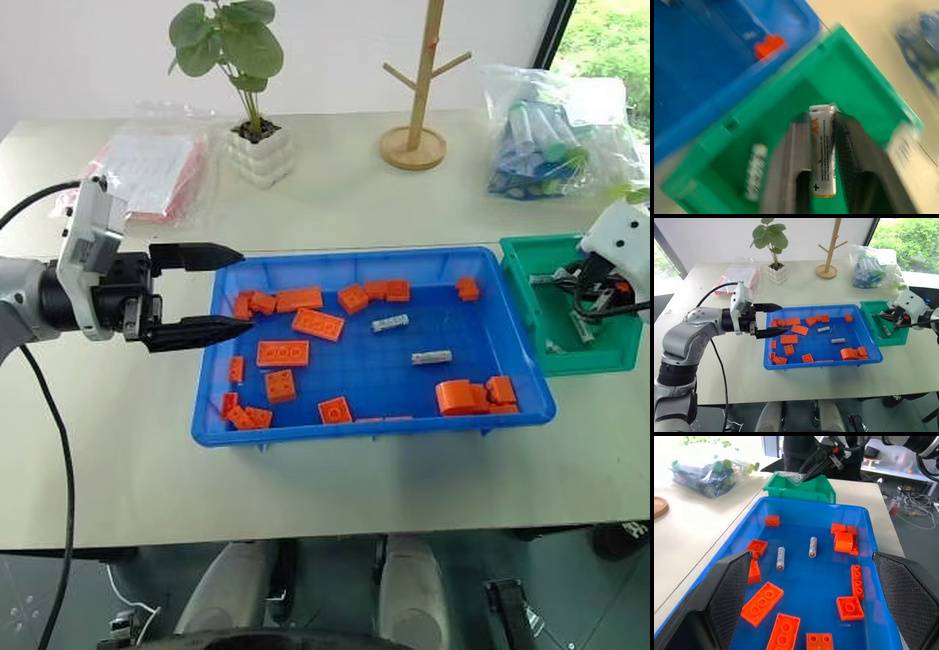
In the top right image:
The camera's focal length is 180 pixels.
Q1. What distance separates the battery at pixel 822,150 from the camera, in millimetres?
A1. 90 mm

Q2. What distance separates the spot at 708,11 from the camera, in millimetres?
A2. 180 mm

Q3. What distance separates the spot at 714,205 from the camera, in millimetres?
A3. 106 mm

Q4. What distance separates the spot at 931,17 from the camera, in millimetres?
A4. 255 mm

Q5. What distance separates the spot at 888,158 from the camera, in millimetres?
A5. 63 mm

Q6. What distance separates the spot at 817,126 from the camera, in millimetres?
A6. 92 mm

